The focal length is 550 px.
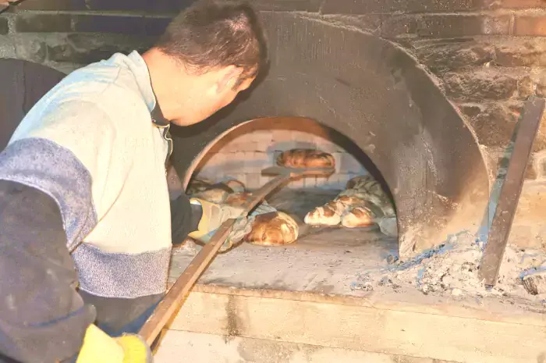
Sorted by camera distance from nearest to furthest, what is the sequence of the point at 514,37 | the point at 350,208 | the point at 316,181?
the point at 514,37 → the point at 350,208 → the point at 316,181

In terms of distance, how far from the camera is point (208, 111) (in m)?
1.46

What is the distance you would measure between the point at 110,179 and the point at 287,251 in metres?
1.58

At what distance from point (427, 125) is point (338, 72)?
44 centimetres

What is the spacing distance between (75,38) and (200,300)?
135 centimetres

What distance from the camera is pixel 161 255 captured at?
1.38 meters

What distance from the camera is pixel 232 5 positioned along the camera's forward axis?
4.74 ft

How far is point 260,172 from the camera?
3756mm

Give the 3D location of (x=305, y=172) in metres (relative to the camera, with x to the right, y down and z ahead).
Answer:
(0.19, -0.06, 3.29)

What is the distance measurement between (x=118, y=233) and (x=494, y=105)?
1.62m

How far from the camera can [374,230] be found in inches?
117

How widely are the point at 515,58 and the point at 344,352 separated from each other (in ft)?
4.38

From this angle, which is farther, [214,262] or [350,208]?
[350,208]

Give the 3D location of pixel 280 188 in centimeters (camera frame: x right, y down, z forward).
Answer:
(5, 5, 376)

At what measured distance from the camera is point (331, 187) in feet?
12.4

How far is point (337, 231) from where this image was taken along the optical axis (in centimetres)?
298

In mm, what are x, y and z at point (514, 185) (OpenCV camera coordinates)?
(884, 14, 2006)

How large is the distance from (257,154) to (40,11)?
1670 millimetres

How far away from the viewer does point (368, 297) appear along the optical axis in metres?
2.05

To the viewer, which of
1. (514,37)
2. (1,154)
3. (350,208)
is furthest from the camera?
(350,208)

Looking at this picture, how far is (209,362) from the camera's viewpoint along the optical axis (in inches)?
92.7

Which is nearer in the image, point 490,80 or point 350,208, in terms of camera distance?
point 490,80

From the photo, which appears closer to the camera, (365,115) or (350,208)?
(365,115)
